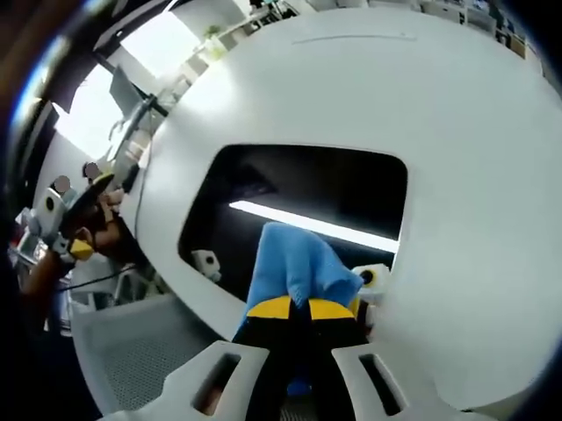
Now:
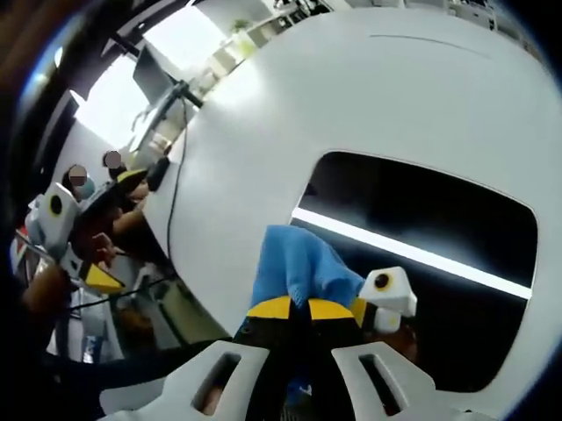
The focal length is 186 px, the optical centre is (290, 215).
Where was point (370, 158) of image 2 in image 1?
[244, 146]
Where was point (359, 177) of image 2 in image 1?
[234, 160]
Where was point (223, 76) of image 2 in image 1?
[194, 81]
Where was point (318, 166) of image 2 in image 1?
[216, 157]
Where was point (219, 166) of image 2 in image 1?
[168, 166]
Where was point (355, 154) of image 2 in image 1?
[236, 146]
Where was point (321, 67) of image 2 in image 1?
[246, 79]
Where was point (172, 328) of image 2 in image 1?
hidden
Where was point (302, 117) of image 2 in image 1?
[219, 125]
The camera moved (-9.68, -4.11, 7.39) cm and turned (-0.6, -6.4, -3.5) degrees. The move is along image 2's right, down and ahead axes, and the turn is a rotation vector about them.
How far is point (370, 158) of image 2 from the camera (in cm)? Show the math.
In image 1: (244, 146)
Lens distortion: too large to triangulate
Depth: about 14.5 cm
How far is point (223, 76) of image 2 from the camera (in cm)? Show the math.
In image 1: (194, 81)
Lens distortion: too large to triangulate
Depth: about 317.0 cm
